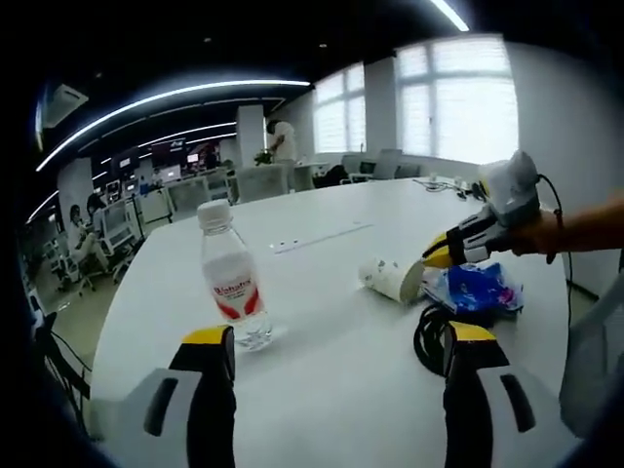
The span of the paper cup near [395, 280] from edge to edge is 5.0 cm.
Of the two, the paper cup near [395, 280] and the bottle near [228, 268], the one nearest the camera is the bottle.
